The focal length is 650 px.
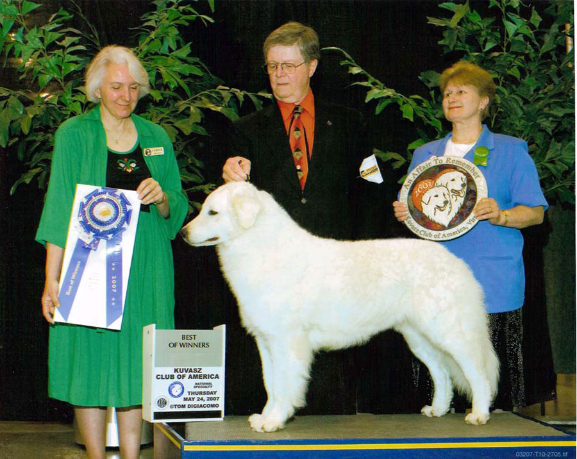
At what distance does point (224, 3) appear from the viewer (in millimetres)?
3828

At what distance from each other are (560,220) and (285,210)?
214 centimetres

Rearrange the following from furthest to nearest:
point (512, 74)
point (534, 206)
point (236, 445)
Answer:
point (512, 74) → point (534, 206) → point (236, 445)

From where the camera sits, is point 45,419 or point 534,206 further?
point 45,419

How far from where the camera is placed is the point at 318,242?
2.96 metres

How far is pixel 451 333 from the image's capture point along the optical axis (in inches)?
116

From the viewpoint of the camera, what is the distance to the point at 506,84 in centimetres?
389

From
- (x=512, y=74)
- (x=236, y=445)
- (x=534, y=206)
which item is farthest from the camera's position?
(x=512, y=74)

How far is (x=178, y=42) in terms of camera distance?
153 inches

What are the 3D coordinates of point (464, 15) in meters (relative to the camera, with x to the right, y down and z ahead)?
(0.98, -1.19, 3.62)

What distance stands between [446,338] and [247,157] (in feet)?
4.25

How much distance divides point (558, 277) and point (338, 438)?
2361 millimetres

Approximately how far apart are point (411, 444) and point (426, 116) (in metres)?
1.88

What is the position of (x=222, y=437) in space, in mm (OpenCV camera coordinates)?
(-275, 864, 2697)

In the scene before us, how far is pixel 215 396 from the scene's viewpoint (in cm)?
300

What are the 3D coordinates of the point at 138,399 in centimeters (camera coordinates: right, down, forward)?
(-69, 78, 299)

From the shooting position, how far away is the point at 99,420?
9.78 ft

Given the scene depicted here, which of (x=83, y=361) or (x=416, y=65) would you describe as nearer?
(x=83, y=361)

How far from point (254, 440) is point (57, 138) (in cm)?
158

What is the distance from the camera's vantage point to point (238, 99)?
152 inches

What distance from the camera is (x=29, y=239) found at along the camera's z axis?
4.18 m

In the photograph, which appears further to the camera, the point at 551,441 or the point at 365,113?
the point at 365,113

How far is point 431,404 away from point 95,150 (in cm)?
209
